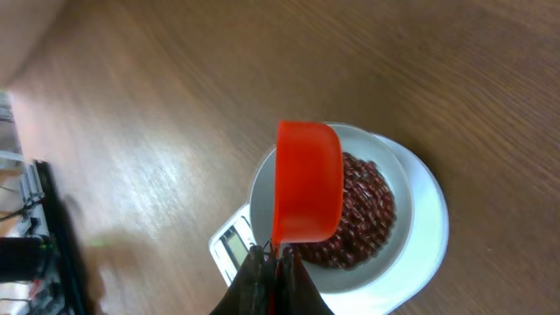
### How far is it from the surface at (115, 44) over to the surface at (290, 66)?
Estimated: 396mm.

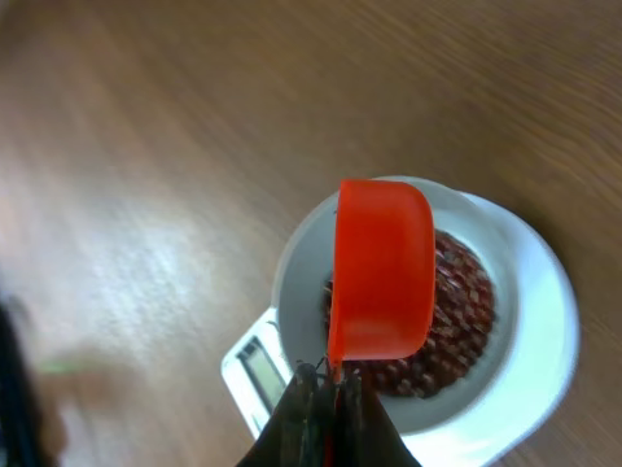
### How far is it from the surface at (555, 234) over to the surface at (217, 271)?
Estimated: 256mm.

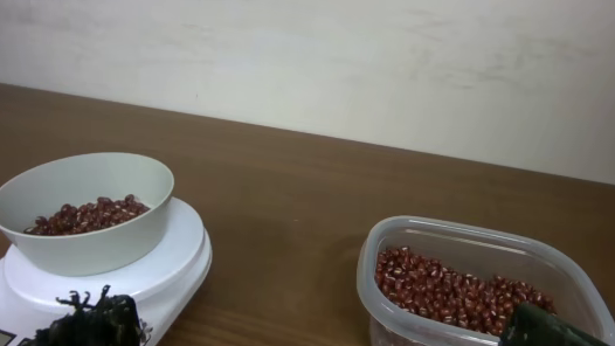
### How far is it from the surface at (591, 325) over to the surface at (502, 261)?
Estimated: 74mm.

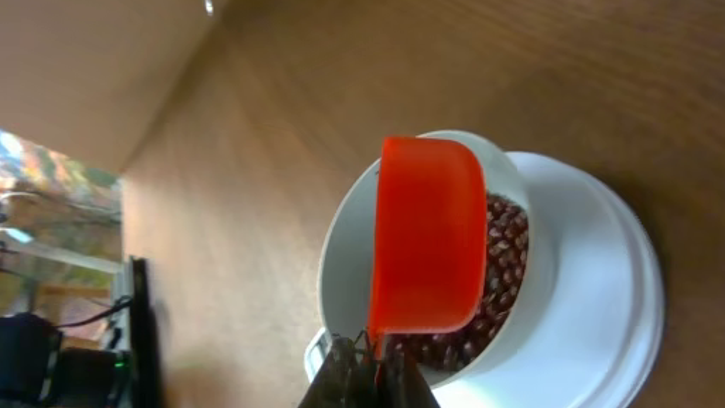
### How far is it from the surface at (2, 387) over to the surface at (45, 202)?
Estimated: 2433mm.

